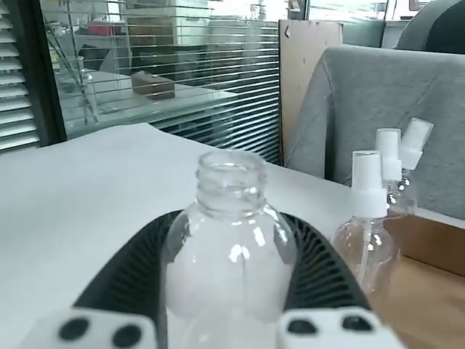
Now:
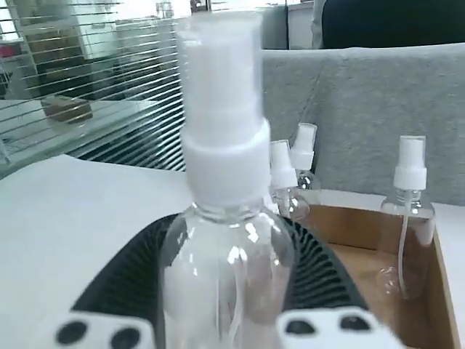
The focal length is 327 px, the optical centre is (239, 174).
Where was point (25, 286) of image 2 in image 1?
[98, 231]
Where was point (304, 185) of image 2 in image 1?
[401, 186]
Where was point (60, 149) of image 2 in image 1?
[140, 120]
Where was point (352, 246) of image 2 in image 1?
[439, 268]
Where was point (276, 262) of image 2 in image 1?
moved
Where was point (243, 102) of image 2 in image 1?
moved
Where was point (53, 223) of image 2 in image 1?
[129, 181]
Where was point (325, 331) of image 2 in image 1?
on the gripper
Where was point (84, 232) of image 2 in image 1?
[157, 195]
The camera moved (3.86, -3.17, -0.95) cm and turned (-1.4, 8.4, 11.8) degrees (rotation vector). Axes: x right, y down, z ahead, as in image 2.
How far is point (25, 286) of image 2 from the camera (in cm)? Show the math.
Match in image 1: (98, 231)
Lens distortion: small
With the camera's turn undone = (98, 231) rotated by (1.4, -8.4, -11.8) degrees = (54, 262)
Shift in x = 54 - 25 = 29 px
Pixels from centre = 54 - 239 = -185 px
Depth = (focal length × move right - pixels from centre × move ahead) / shift = (327 × 3.86 - (-185) × (-0.95)) / 29 = (1262.22 - 175.75) / 29 = 1086.47 / 29 = 37.5 cm
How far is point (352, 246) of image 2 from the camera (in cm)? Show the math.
Match in image 1: (439, 268)
Lens distortion: small
With the camera's turn undone = (439, 268) rotated by (1.4, -8.4, -11.8) degrees = (390, 218)
Shift in x = 390 - 352 = 38 px
Pixels from centre = 390 - 239 = 151 px
Depth = (focal length × move right - pixels from centre × move ahead) / shift = (327 × 3.86 - 151 × (-0.95)) / 38 = (1262.22 - (-143.45)) / 38 = 1405.67 / 38 = 37.0 cm
